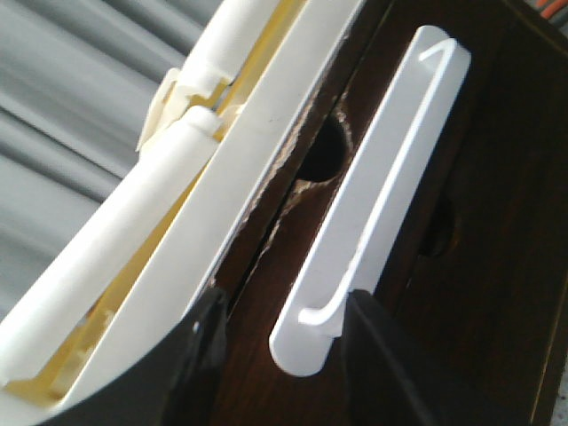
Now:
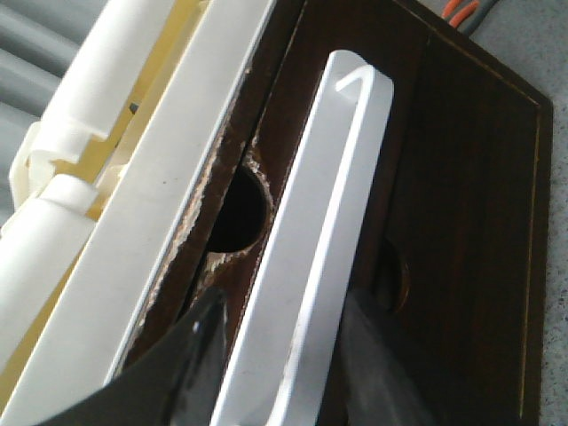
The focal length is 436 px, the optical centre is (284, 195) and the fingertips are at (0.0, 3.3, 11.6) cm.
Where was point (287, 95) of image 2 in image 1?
[376, 60]
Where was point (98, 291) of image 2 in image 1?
[216, 193]
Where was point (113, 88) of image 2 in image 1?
[240, 43]
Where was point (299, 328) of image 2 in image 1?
[363, 236]
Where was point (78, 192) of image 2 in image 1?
[209, 120]
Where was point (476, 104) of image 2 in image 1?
[549, 87]
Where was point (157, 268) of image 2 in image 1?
[259, 183]
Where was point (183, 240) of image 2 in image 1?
[280, 165]
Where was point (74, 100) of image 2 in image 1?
[211, 49]
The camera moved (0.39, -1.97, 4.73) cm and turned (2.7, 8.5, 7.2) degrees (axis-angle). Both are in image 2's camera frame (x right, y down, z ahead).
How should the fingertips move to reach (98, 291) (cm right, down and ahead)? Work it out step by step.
Same point in image 1: (216, 193)
Lens distortion: small
With the camera's turn undone = (216, 193) rotated by (-2.7, -8.5, -7.2) degrees = (149, 227)
Disparity in y = 227 - 291 = -64 px
Pixels from centre = 227 - 195 = 32 px
Depth = (focal length * move down - pixels from centre * move ahead) / disparity = (436 * (-1.97) - 32 * 4.73) / (-64) = (-858.92 - 151.36) / (-64) = -1010.28 / (-64) = 15.8 cm
Right of the camera = (x - centre x) * depth / focal length = (98 - 284) * 15.8 / 436 = -6.7 cm
Down from the camera = (y - centre y) * depth / focal length = (291 - 195) * 15.8 / 436 = 3.5 cm
From the fingertips = (right, down, depth) - fingertips = (-6.7, 3.5, 15.8) - (0.0, 3.3, 11.6) = (-6.7, 0.2, 4.2) cm
Between the fingers? no
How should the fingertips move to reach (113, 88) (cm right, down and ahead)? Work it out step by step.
Same point in image 1: (240, 43)
Lens distortion: small
With the camera's turn undone = (240, 43) rotated by (-2.7, -8.5, -7.2) degrees = (157, 72)
Disparity in x = 157 - 113 = 44 px
Pixels from centre = 157 - 284 = -127 px
Depth = (focal length * move right - pixels from centre * move ahead) / disparity = (436 * 0.39 - (-127) * 4.73) / 44 = (170.04 - (-600.71)) / 44 = 770.75 / 44 = 17.5 cm
Right of the camera = (x - centre x) * depth / focal length = (113 - 284) * 17.5 / 436 = -6.9 cm
Down from the camera = (y - centre y) * depth / focal length = (88 - 195) * 17.5 / 436 = -4.3 cm
From the fingertips = (right, down, depth) - fingertips = (-6.9, -4.3, 17.5) - (0.0, 3.3, 11.6) = (-6.9, -7.6, 5.9) cm
Between the fingers? no
